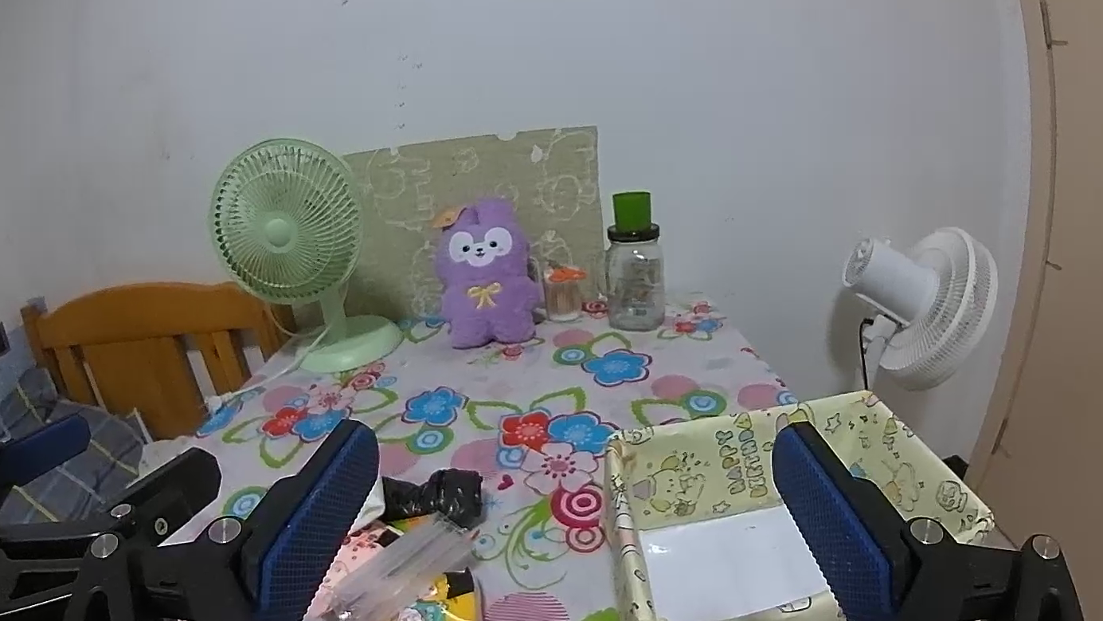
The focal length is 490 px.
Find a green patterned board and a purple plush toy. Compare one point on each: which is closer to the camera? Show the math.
Green patterned board: pixel (545, 170), depth ≈ 75.0 cm
Purple plush toy: pixel (491, 296), depth ≈ 66.0 cm
Compare the depths: 66.0 < 75.0
Answer: purple plush toy
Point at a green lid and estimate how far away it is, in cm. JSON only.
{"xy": [633, 214], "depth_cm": 64.1}
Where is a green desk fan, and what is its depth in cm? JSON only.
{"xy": [288, 199], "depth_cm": 51.0}
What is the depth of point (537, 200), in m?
0.763
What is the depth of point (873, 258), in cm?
66.2
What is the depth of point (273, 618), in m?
0.055
